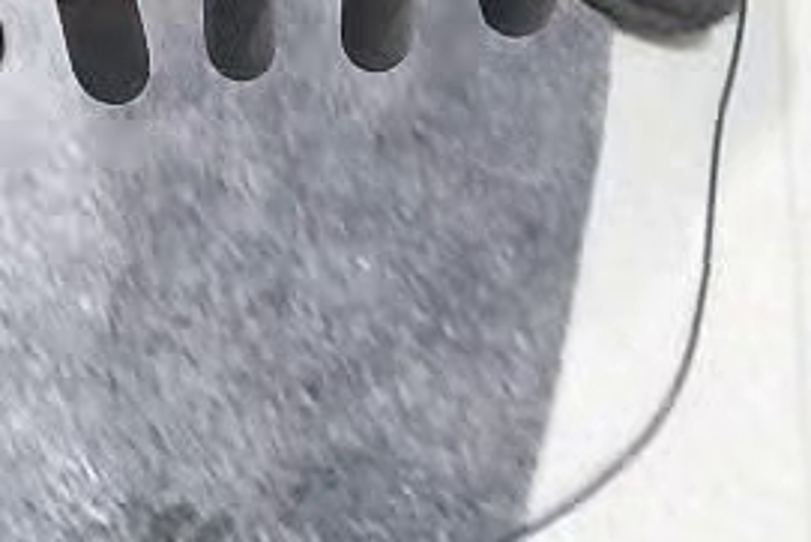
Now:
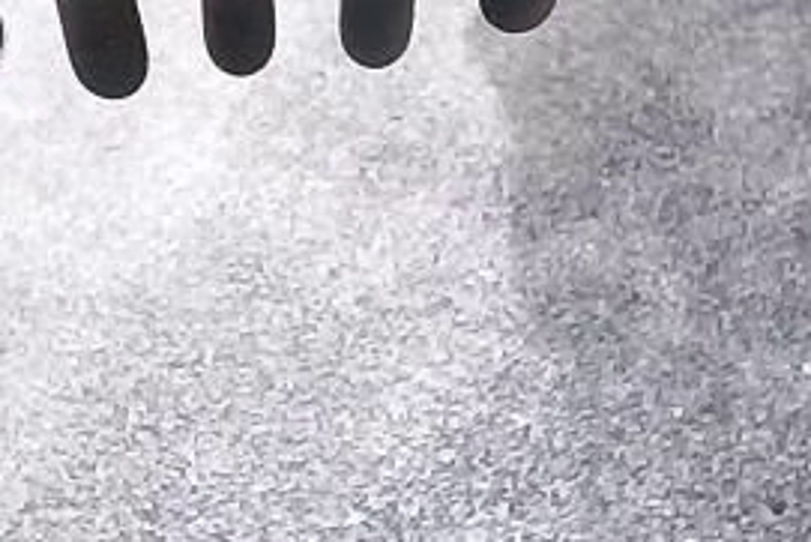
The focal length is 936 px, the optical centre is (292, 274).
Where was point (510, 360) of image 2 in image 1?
[91, 240]
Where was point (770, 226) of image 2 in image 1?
[356, 129]
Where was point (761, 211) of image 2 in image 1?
[351, 114]
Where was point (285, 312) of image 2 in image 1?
out of view
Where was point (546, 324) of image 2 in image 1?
[126, 207]
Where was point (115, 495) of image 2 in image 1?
out of view
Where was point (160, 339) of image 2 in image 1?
out of view
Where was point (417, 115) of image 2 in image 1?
out of view
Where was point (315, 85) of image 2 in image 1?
out of view
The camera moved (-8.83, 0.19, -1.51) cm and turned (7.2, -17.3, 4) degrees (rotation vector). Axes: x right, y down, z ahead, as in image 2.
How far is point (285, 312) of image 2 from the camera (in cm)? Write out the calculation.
In image 1: out of view, so can't triangulate
Estimated depth ≈ 62.2 cm
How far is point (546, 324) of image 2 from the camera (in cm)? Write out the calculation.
In image 1: (126, 207)
Lens distortion: small
With the camera's turn undone = (126, 207) rotated by (-7.2, 17.3, -4) degrees = (411, 327)
Disparity in x = 411 - 546 = -135 px
Pixels from centre = 411 - 292 = 119 px
Depth = (focal length * move right - pixels from centre * move ahead) / disparity = (936 * (-8.83) - 119 * (-1.51)) / (-135) = (-8264.88 - (-179.69)) / (-135) = -8085.19 / (-135) = 59.9 cm
